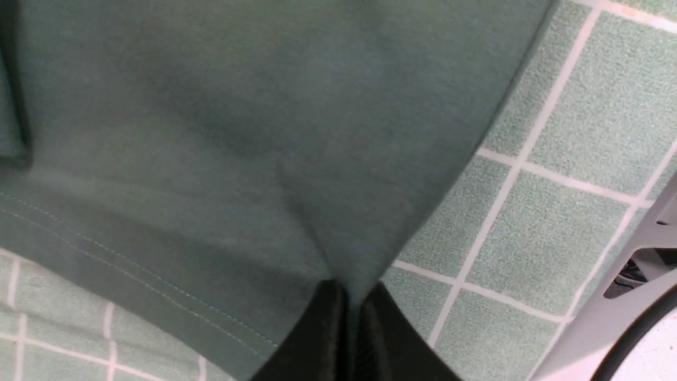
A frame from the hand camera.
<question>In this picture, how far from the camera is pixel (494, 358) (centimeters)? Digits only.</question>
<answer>17.4</answer>
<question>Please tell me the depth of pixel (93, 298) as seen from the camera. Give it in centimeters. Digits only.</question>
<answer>18.7</answer>
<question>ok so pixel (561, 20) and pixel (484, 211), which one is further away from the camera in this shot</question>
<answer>pixel (484, 211)</answer>
